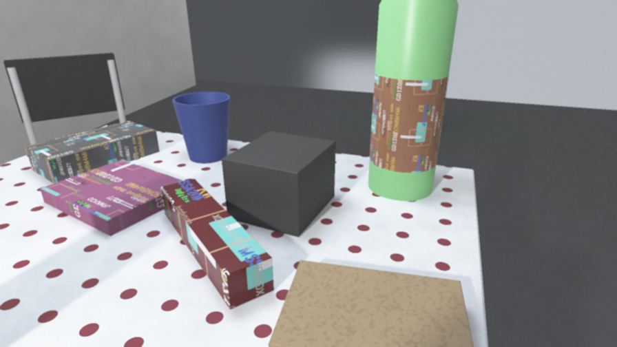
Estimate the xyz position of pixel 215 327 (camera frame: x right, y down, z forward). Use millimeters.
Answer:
(-74, 124, 318)

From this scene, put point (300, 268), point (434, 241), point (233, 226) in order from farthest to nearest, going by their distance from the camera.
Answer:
point (434, 241)
point (233, 226)
point (300, 268)

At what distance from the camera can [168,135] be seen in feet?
2.46

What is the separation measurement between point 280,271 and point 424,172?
23.0 centimetres

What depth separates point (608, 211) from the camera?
217.7cm

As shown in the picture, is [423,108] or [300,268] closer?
[300,268]

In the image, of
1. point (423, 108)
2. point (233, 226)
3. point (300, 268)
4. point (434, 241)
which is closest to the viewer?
point (300, 268)

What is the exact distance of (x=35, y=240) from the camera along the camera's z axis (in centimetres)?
43.2

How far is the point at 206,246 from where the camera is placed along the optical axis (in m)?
0.36

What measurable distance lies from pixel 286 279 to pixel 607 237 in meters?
2.17

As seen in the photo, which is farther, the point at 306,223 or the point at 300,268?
the point at 306,223

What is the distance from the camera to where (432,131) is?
18.85 inches

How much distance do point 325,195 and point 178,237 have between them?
0.18 meters

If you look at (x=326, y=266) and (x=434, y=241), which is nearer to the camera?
(x=326, y=266)

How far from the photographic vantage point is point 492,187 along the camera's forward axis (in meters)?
2.45

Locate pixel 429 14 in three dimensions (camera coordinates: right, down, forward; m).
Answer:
(0.128, -0.169, 0.419)

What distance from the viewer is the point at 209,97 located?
0.65 metres

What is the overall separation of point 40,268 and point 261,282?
22.5cm

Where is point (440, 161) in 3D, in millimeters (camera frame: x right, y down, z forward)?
(945, -86, 2837)

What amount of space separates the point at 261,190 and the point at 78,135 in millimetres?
380

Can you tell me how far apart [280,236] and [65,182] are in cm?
30.1

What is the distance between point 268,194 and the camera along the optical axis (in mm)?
430

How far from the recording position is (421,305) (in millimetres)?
304
